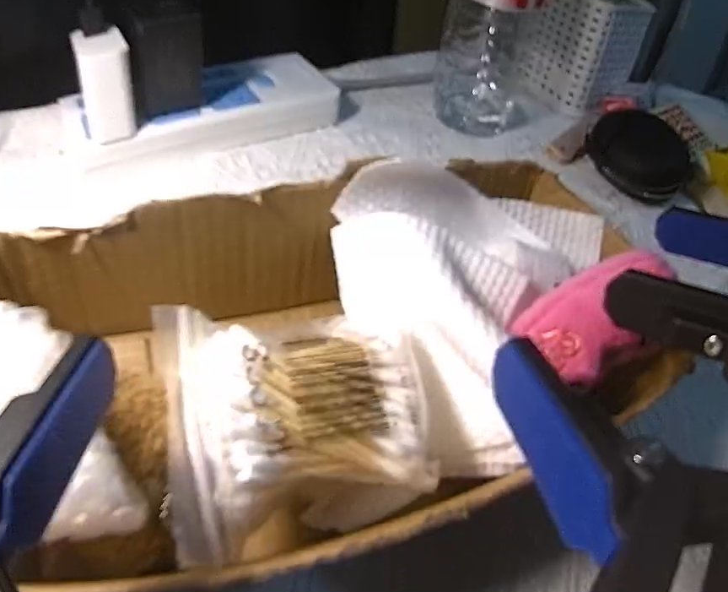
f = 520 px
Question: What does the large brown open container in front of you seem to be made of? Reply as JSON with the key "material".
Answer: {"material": "cardboard"}

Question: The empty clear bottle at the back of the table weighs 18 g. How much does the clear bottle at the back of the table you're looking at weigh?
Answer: The clear bottle weighs 18 g.

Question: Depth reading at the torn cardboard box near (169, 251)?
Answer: About 0.191 m.

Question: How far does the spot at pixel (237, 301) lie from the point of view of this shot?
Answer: Looks like 0.224 m.

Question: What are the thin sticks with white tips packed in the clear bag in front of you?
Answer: Cotton swabs

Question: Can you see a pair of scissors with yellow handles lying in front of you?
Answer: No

